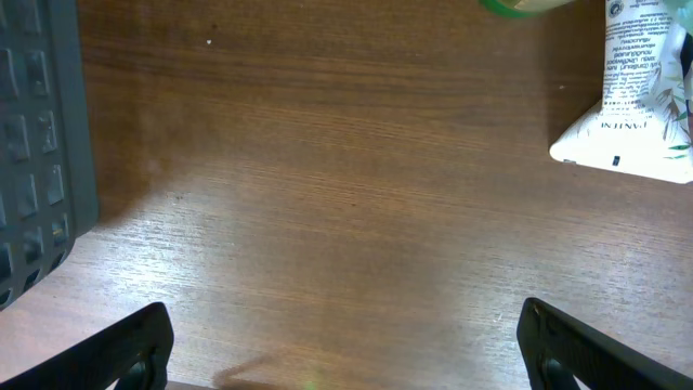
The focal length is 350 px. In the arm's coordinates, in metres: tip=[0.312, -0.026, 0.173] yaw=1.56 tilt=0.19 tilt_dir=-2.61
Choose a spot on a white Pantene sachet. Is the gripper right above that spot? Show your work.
White Pantene sachet: at (629, 139)
Where the gripper would land: (370, 170)
Offset right in the picture ≈ 0.151 m
Offset up in the picture ≈ 0.034 m
Picture right, in the arm's axes = (cos(yaw), sin(yaw)) = (cos(1.56), sin(1.56)) = (0.011, 1.000)
Picture up, in the arm's axes = (-sin(yaw), cos(yaw)) = (-1.000, 0.011)
Move = offset right × picture right + offset up × picture up = 0.151 × (0.011, 1.000) + 0.034 × (-1.000, 0.011) = (-0.032, 0.151) m
Goal = tip + move = (0.312, -0.026) + (-0.032, 0.151) = (0.280, 0.125) m
Distance to move = √((-0.032)² + 0.151²) = 0.154 m
Lined up (within 0.02 m)? 0.154 ≥ 0.02, so no
